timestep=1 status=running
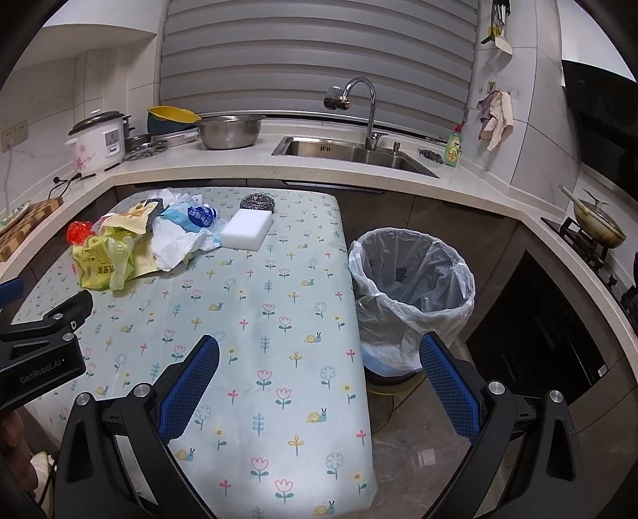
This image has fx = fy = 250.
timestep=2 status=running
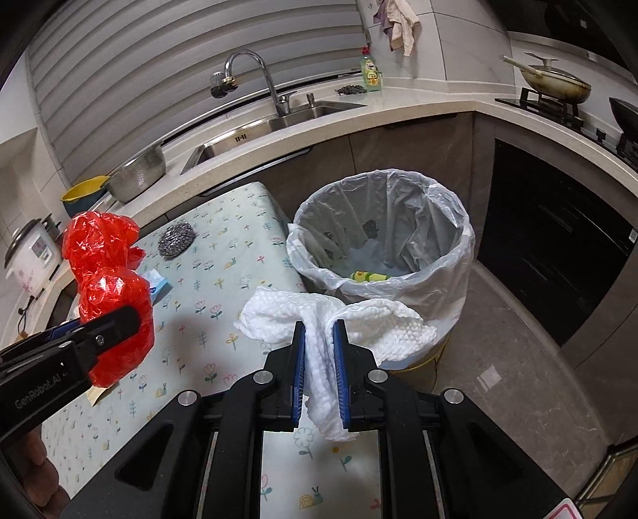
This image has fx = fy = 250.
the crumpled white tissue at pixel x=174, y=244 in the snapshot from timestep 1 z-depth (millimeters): 347
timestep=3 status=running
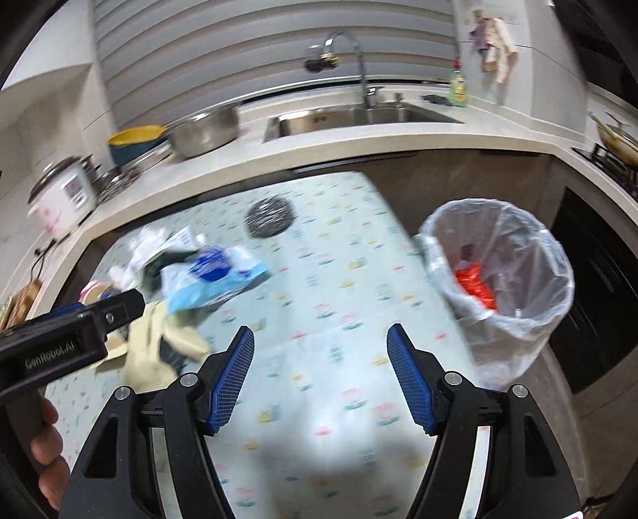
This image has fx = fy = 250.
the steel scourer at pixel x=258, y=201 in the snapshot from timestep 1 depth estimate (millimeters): 504
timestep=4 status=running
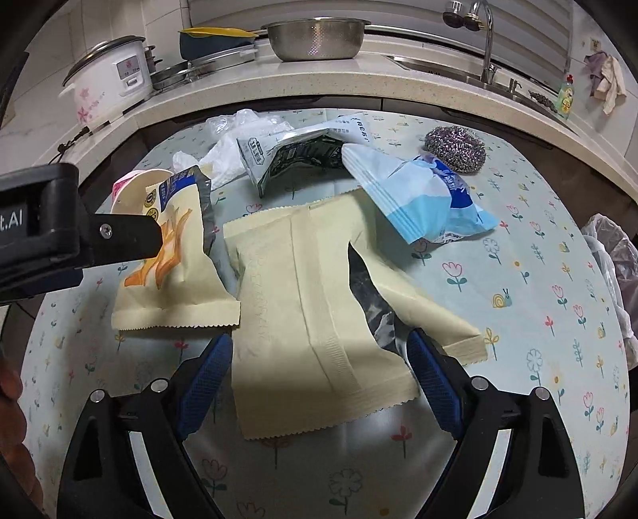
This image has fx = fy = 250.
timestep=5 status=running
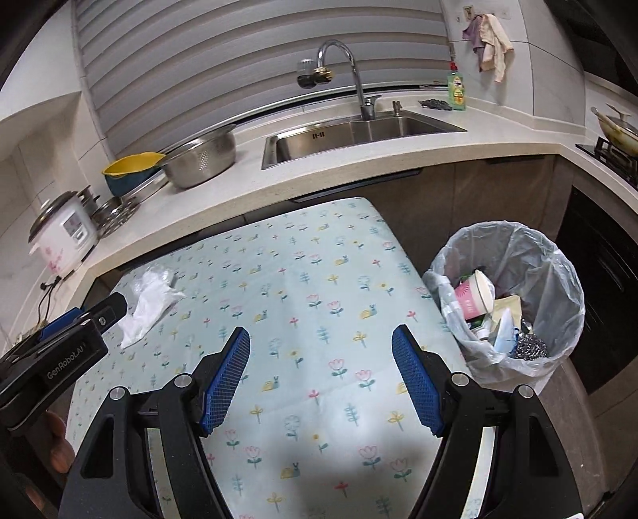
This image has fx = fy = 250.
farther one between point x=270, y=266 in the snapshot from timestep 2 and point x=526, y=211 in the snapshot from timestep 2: point x=526, y=211 in the snapshot from timestep 2
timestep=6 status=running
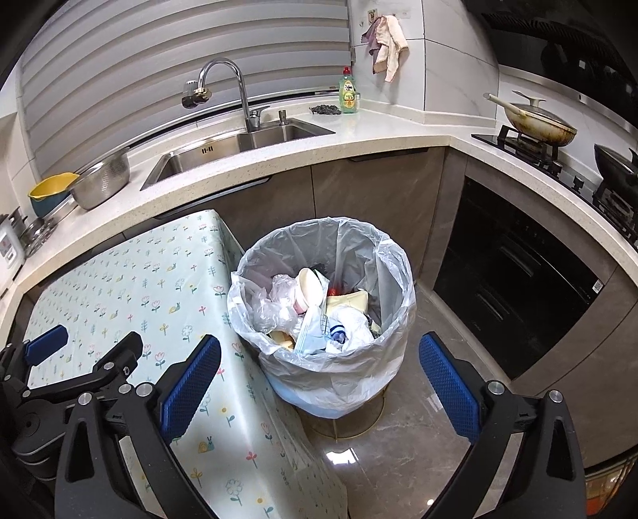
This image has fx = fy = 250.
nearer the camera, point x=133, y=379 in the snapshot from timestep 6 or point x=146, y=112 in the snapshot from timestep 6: point x=133, y=379 in the snapshot from timestep 6
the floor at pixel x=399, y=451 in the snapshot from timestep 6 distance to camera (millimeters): 683
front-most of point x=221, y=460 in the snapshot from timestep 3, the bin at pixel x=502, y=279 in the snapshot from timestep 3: point x=221, y=460 in the snapshot from timestep 3
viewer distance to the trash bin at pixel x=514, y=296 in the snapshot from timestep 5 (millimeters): 366
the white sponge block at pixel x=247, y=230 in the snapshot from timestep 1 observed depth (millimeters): 410
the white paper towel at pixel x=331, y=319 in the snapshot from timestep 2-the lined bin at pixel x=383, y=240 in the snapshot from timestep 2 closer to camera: white paper towel
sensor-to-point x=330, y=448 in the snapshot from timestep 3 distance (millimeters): 156
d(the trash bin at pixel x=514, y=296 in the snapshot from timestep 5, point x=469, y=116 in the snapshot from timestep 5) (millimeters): 712
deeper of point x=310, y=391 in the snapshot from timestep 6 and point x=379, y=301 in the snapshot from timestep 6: point x=379, y=301 in the snapshot from timestep 6
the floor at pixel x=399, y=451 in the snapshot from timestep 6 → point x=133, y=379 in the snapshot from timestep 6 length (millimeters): 872
